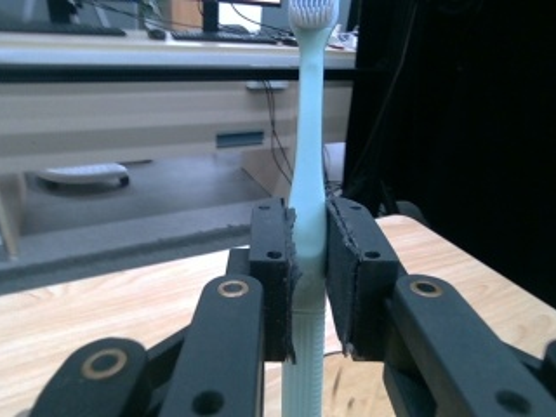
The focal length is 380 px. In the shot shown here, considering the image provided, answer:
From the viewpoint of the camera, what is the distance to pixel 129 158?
146.2cm

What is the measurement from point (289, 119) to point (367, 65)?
41.9 cm

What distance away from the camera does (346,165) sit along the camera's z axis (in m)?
1.615

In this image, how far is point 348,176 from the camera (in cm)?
164.0

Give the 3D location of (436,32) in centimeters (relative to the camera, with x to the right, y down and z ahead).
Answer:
(54.9, -61.1, 131.3)

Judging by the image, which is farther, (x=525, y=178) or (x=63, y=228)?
(x=63, y=228)

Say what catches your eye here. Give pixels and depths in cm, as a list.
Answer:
- toothbrush (308,146): 11.4 cm

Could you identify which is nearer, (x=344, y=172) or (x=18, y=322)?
(x=18, y=322)

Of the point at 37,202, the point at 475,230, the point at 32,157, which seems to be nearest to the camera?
the point at 32,157

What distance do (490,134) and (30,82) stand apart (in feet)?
4.596

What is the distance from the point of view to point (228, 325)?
0.061 metres

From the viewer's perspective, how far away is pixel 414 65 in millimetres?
1347

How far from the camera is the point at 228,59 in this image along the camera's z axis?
1.202 m

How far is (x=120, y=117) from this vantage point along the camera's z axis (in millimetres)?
1368

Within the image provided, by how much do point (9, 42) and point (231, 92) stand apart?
0.743m

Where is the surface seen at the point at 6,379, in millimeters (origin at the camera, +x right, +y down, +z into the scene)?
(-220, 139, 297)

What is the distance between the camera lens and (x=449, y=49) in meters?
1.341

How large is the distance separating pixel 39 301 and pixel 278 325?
0.388 m
